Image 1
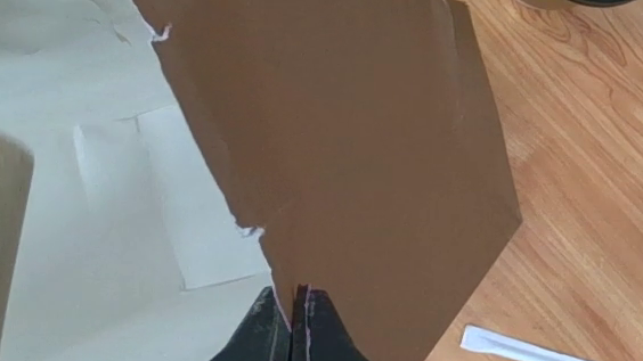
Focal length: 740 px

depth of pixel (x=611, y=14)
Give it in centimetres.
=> 45.3
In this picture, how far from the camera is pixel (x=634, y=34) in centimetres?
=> 45.4
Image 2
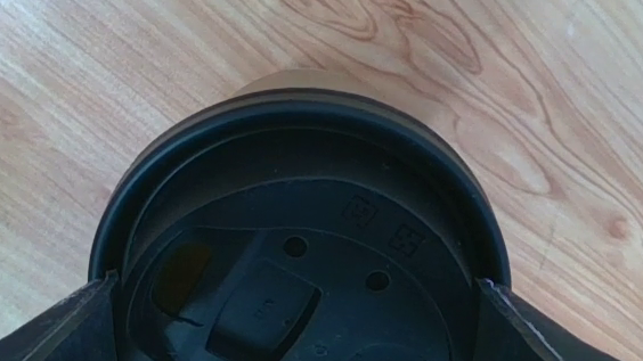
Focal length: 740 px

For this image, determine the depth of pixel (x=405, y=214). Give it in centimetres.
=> 13.0
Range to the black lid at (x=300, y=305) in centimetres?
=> 13.9
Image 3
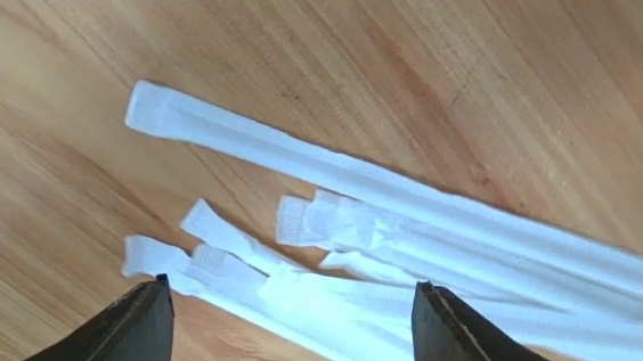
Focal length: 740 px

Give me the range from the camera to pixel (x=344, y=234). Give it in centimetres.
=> 23.6
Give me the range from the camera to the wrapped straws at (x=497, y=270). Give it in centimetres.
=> 24.0
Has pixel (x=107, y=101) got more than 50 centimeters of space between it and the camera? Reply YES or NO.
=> NO
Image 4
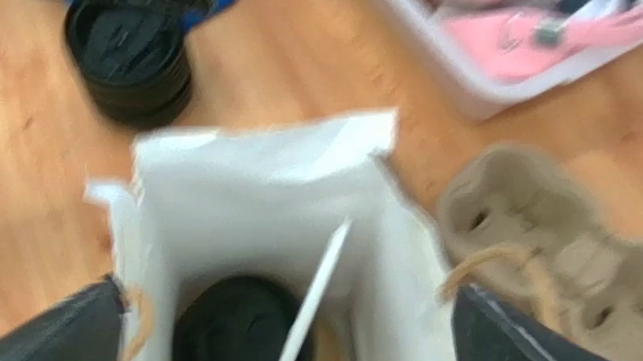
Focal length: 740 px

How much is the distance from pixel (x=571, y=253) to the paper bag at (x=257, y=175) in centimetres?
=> 26.2
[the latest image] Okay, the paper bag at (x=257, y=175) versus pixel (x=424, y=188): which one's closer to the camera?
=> paper bag at (x=257, y=175)
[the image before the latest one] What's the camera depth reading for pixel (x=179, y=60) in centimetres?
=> 21.6
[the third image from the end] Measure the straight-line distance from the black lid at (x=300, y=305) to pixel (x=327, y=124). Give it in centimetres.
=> 3.5
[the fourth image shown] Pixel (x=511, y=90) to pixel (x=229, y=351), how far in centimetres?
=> 27.6
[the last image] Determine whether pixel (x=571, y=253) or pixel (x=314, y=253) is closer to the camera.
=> pixel (x=314, y=253)
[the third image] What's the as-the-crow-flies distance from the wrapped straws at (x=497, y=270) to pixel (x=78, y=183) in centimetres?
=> 13.9
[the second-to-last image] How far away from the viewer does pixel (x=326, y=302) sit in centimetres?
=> 24.6
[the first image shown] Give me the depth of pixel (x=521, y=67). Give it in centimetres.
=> 45.3
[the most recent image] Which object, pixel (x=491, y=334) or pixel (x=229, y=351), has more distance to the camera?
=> pixel (x=229, y=351)
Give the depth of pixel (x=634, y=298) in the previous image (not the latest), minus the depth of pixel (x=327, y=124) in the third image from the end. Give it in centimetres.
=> 10.5
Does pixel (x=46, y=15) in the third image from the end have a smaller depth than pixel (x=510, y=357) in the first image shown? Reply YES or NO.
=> YES
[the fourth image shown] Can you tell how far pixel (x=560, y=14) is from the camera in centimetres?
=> 60.6
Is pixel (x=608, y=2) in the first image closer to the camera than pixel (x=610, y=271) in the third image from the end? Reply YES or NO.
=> NO
